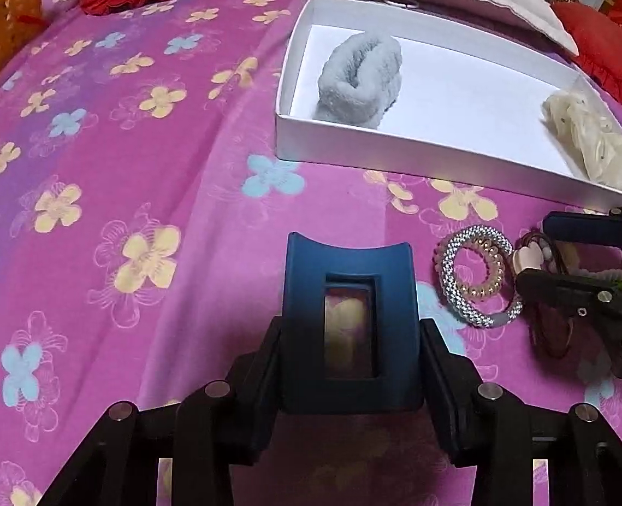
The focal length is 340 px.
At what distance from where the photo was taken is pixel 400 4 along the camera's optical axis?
0.346 m

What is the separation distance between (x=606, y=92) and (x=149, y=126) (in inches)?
24.77

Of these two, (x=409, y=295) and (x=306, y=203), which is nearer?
(x=409, y=295)

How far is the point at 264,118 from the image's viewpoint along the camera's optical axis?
0.207 metres

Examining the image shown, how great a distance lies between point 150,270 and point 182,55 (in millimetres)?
212

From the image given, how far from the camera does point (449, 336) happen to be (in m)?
0.150

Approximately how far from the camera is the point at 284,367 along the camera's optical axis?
0.335ft

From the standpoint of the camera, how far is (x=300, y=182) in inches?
7.36

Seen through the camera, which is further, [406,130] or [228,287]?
[406,130]

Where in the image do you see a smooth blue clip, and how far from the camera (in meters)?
(351,322), 0.151 meters

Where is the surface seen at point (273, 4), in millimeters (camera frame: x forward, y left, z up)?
(315, 54, 288)

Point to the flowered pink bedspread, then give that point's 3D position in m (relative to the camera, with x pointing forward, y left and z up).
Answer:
(111, 175), at (0.182, 0.128, 0.048)

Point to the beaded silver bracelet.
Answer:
[477,278]

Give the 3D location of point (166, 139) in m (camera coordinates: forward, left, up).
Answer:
(0.198, 0.096, 0.073)

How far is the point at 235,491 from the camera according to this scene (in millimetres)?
112

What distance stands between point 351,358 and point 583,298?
10.9 cm

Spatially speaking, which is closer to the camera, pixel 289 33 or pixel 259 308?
pixel 259 308

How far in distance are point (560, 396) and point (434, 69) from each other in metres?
0.283

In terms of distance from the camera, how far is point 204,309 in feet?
0.484

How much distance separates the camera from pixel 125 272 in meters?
0.153
